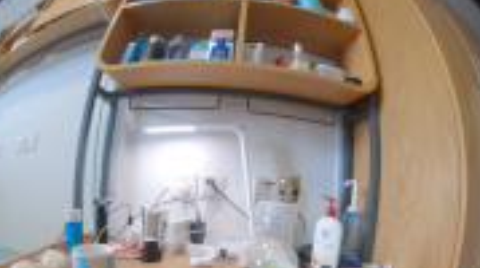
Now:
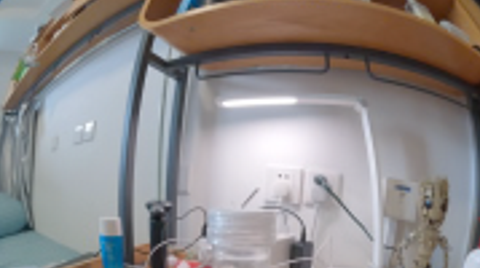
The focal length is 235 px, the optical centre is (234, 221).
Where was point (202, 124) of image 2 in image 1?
[127, 141]
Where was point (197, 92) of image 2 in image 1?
[124, 116]
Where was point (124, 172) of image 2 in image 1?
[78, 178]
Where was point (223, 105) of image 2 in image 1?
[145, 130]
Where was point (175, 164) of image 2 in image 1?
[107, 172]
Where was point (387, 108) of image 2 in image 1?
[262, 129]
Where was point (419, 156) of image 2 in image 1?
[285, 161]
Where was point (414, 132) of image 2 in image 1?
[282, 145]
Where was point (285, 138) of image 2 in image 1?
[186, 152]
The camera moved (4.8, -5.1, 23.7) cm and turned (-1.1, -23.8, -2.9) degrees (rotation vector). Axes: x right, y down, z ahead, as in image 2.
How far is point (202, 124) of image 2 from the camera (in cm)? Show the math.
Match in image 1: (127, 141)
Lens distortion: too large to triangulate
Depth by eye ~ 60.0 cm
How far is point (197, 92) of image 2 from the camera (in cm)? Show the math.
Match in image 1: (124, 116)
Lens distortion: too large to triangulate
Depth by eye ~ 59.3 cm
